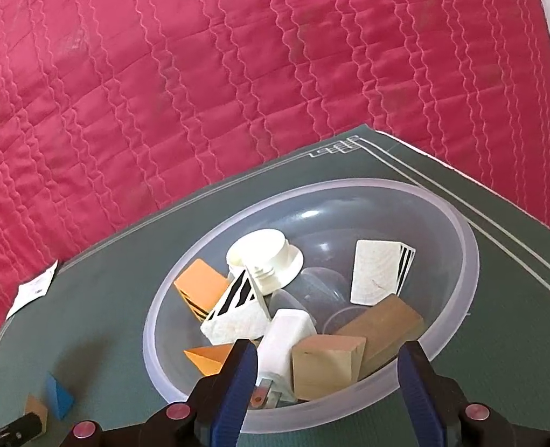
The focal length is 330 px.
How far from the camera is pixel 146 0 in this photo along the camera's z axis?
0.424 m

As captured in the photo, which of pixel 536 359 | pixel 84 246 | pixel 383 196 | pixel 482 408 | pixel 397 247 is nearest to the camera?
pixel 482 408

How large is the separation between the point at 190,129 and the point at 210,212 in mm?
165

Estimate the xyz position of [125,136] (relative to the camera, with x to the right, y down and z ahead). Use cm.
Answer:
(-25.9, -15.1, 51.6)

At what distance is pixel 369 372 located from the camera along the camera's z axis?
0.147 meters

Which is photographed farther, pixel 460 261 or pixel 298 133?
pixel 298 133

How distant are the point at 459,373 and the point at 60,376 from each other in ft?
1.150

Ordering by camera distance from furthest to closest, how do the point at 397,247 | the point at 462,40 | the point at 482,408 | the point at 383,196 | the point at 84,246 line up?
the point at 84,246
the point at 462,40
the point at 383,196
the point at 397,247
the point at 482,408

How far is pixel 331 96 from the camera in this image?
51.8 centimetres

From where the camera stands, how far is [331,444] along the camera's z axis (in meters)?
0.131

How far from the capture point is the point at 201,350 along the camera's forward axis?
16.5cm

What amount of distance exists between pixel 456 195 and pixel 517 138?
18.27 inches

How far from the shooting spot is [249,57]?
48.4 centimetres

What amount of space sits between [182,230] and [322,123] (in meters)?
0.283

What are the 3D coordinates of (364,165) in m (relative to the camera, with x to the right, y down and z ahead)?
(0.110, -0.073, 0.398)

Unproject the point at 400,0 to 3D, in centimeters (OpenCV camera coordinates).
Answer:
(19.4, -39.3, 44.8)

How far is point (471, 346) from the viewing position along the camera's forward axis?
0.474 ft

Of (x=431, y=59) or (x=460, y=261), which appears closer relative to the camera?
(x=460, y=261)

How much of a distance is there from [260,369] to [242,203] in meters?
0.299

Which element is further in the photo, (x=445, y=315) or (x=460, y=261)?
(x=460, y=261)

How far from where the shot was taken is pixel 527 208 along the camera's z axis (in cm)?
61.5

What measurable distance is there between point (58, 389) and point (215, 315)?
0.170 m

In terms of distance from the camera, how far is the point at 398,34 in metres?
0.475
